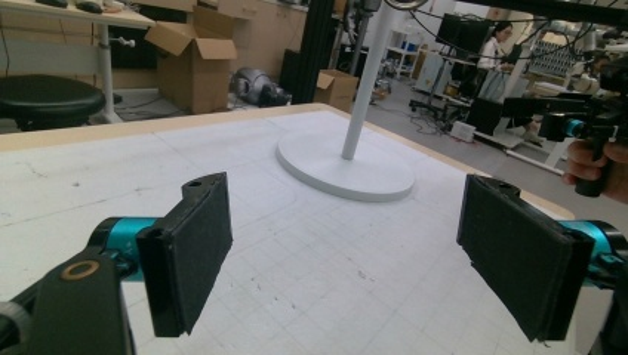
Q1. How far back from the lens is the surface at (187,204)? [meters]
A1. Roughly 0.076 m.

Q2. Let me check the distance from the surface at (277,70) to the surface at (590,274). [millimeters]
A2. The distance is about 3512 mm.

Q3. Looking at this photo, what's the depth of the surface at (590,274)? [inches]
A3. Approximately 2.7 in.

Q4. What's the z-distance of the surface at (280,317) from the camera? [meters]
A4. I'd say 0.230 m.

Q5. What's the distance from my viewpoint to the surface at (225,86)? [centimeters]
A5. Around 231.3 cm.

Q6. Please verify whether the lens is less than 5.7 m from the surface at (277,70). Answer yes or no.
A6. Yes.

